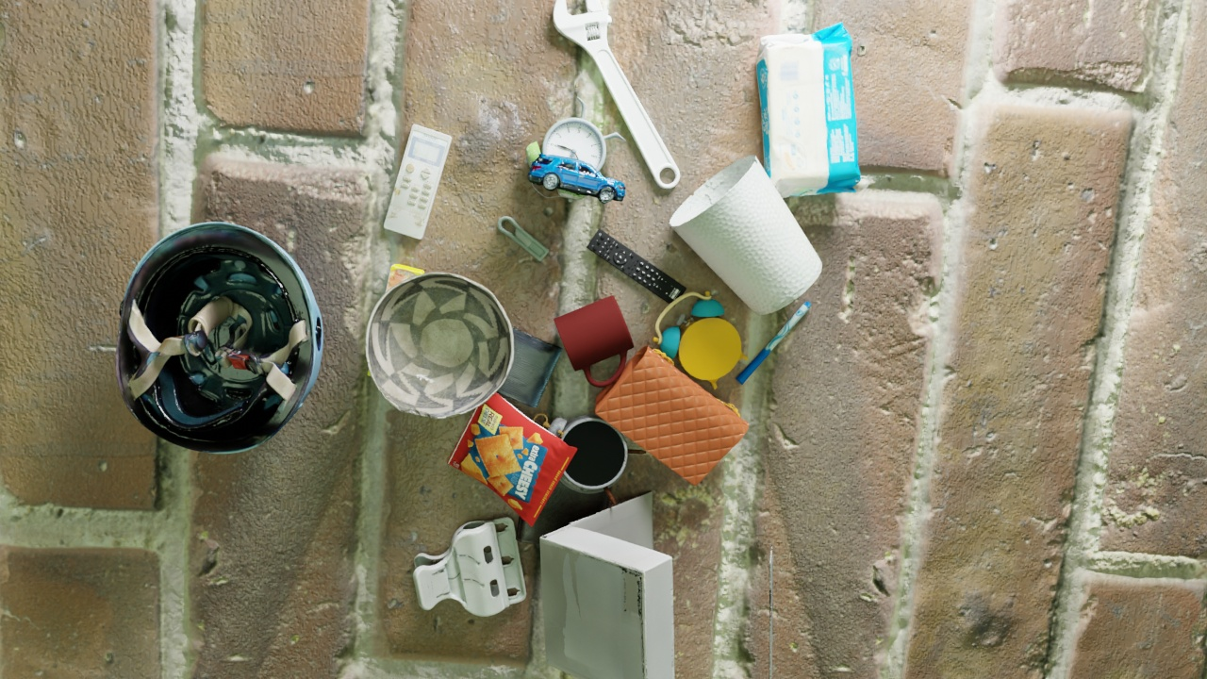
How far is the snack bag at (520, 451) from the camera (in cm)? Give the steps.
Edge pixels: (467, 424), (556, 487)
True span across the view ≈ 14.1 cm
Apparent span = √((556 - 467)² + (487 - 424)²) = 109 px
Focal length ≈ 870 px
Depth = focal length × true span / apparent span = 870 × 14.1 / 109 = 112.5 cm
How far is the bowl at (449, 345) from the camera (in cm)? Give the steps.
Edge pixels: (365, 345), (514, 345)
True span across the view ≈ 18.5 cm
Apparent span = 514 - 365 = 149 px
Depth = focal length × true span / apparent span = 870 × 18.5 / 149 = 108.0 cm
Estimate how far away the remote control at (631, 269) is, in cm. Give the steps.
Edge pixels: (591, 238), (679, 296)
True span across the view ≈ 13.7 cm
Apparent span = √((679 - 591)² + (296 - 238)²) = 105 px
Depth = focal length × true span / apparent span = 870 × 13.7 / 105 = 113.5 cm
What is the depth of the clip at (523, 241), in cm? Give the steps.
Edge pixels: (498, 218), (545, 258)
True span across the view ≈ 7.8 cm
Apparent span = √((545 - 498)² + (258 - 218)²) = 62 px
Depth = focal length × true span / apparent span = 870 × 7.8 / 62 = 109.5 cm
